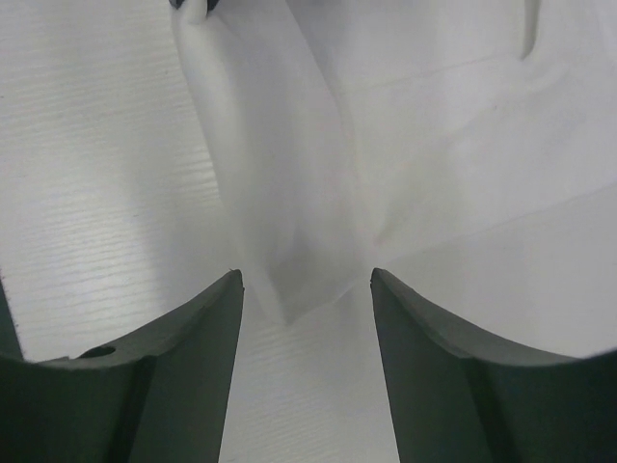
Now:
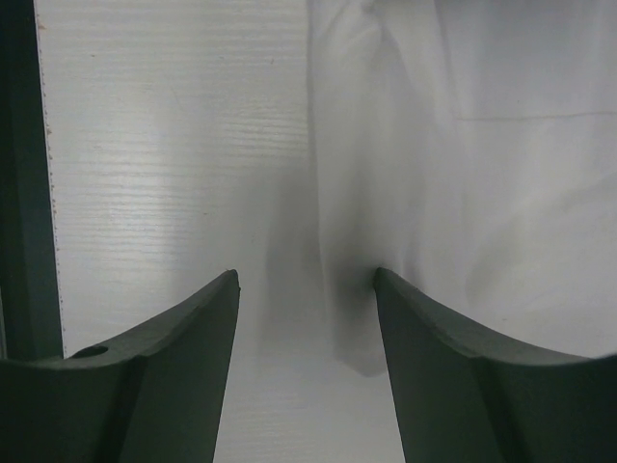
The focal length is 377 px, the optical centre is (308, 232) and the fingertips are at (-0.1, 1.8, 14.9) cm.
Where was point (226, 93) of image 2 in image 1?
[132, 107]
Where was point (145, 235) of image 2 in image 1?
[85, 247]
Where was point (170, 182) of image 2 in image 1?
[99, 195]
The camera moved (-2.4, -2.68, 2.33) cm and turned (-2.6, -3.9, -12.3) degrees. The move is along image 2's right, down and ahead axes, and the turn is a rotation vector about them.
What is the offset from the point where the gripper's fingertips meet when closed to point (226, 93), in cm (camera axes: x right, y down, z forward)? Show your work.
In image 1: (132, 107)
Lens distortion: small
Corrected for the turn = (132, 107) rotated by (2.6, 3.9, 12.3) degrees = (191, 60)
Disparity in x = 191 - 226 = -35 px
Pixels from centre = 191 - 308 = -117 px
Depth = (focal length * move right - pixels from centre * move ahead) / disparity = (377 * (-2.4) - (-117) * 2.33) / (-35) = (-904.8 - (-272.61)) / (-35) = -632.19 / (-35) = 18.1 cm
Right of the camera = (x - centre x) * depth / focal length = (226 - 308) * 18.1 / 377 = -3.9 cm
Down from the camera = (y - centre y) * depth / focal length = (93 - 232) * 18.1 / 377 = -6.7 cm
Offset = (right, down, depth) - fingertips = (-3.9, -6.7, 18.1) - (-0.1, 1.8, 14.9) = (-3.8, -8.5, 3.2) cm
Between the fingers? no
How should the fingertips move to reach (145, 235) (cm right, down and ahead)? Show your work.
In image 1: (85, 247)
Lens distortion: small
Corrected for the turn = (85, 247) rotated by (2.6, 3.9, 12.3) degrees = (121, 186)
Disparity in y = 186 - 235 = -49 px
Pixels from centre = 186 - 232 = -46 px
Depth = (focal length * move down - pixels from centre * move ahead) / disparity = (377 * (-2.68) - (-46) * 2.33) / (-49) = (-1010.36 - (-107.18)) / (-49) = -903.18 / (-49) = 18.4 cm
Right of the camera = (x - centre x) * depth / focal length = (145 - 308) * 18.4 / 377 = -8.0 cm
Down from the camera = (y - centre y) * depth / focal length = (235 - 232) * 18.4 / 377 = 0.1 cm
Offset = (right, down, depth) - fingertips = (-8.0, 0.1, 18.4) - (-0.1, 1.8, 14.9) = (-7.9, -1.7, 3.5) cm
Between the fingers? no
